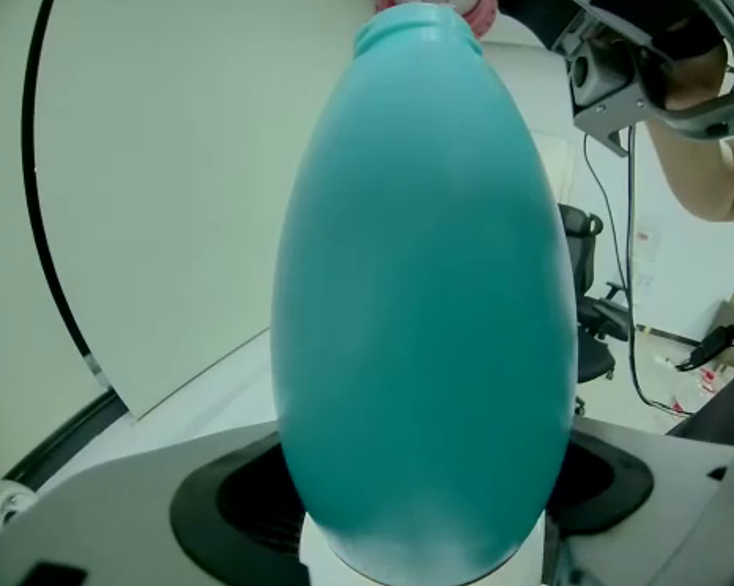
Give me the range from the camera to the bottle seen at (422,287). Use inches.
2.1
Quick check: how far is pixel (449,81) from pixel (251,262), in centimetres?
127.8
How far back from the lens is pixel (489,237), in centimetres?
5.1
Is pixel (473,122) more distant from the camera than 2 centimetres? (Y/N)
Y
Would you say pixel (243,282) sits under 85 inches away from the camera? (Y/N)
Y
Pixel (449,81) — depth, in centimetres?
5.5
